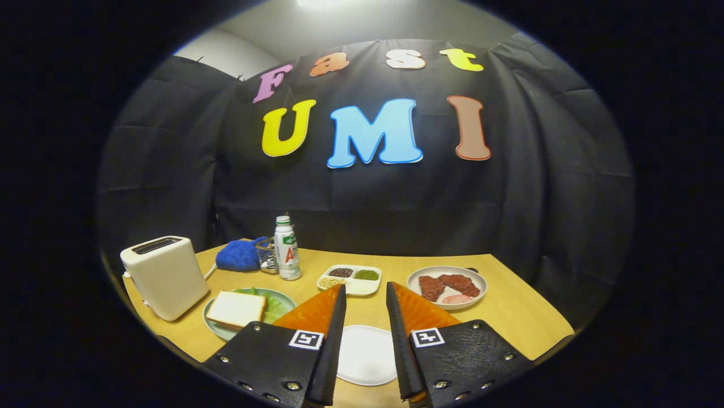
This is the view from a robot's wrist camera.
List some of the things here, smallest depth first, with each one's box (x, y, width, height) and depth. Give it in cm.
1. green lettuce leaf: [233, 287, 57, 35]; 28.2 cm
2. brown meat piece: [438, 274, 42, 23]; 37.4 cm
3. brown meat piece: [419, 275, 26, 27]; 37.7 cm
4. white plate: [407, 266, 81, 44]; 42.3 cm
5. white plate: [317, 265, 65, 30]; 43.2 cm
6. white bottle: [274, 216, 27, 64]; 45.0 cm
7. blue cloth: [216, 237, 51, 34]; 47.1 cm
8. colorful letter: [447, 96, 45, 64]; 56.2 cm
9. colorful letter: [327, 99, 96, 69]; 61.0 cm
10. colorful letter: [262, 99, 54, 58]; 75.9 cm

